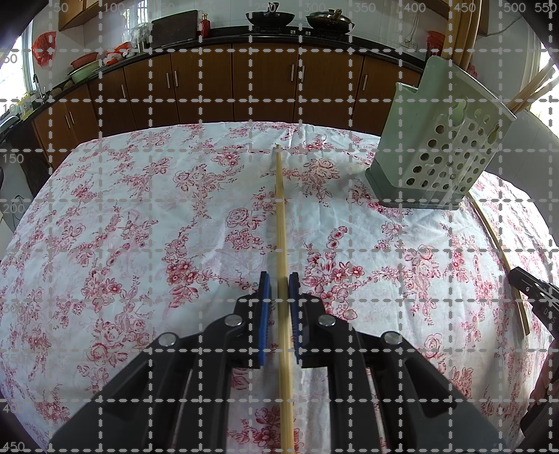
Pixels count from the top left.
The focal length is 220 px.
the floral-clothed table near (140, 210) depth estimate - 16.2 cm
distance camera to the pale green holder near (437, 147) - 13.1 cm
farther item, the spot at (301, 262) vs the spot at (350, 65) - The spot at (350, 65)
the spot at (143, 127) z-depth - 120.3 cm
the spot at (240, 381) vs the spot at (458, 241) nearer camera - The spot at (240, 381)
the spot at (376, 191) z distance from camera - 19.4 cm
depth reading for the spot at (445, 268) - 14.3 cm
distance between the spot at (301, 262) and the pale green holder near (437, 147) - 14.6 cm
